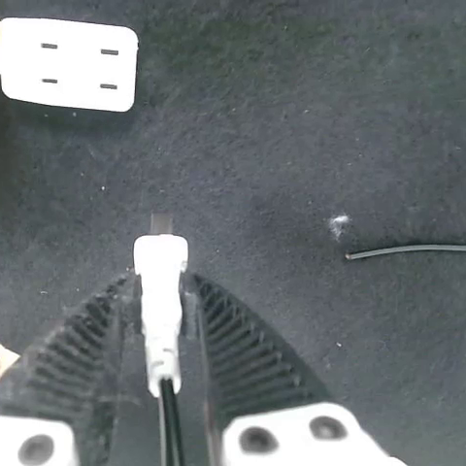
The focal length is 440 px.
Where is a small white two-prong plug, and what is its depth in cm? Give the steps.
Pixel: (160, 260)
Edges: (160, 234), (160, 380)
Size in pixels = 380 − 234 = 146 px
Physical size ≈ 4.2 cm
Depth = focal length × physical size ÷ size in pixels = 440 × 4.2 ÷ 146 = 12.7 cm
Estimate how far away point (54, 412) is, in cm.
7.9
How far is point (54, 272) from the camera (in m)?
0.209
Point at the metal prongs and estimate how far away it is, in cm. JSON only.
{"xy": [160, 223], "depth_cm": 13.8}
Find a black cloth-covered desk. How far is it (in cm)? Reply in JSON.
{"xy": [344, 146], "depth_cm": 19.8}
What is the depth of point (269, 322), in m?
0.227
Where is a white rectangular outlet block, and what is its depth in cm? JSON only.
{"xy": [67, 63], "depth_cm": 16.7}
